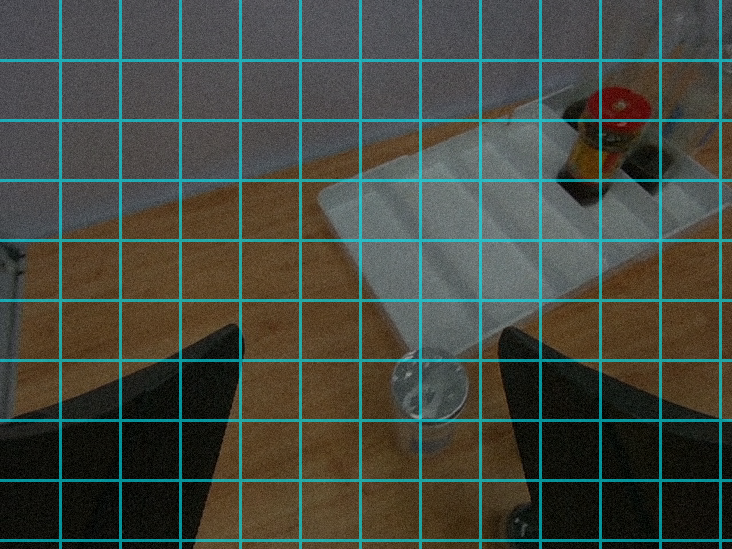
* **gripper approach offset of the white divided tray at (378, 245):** 12.6in
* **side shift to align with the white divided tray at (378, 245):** right 0.2in
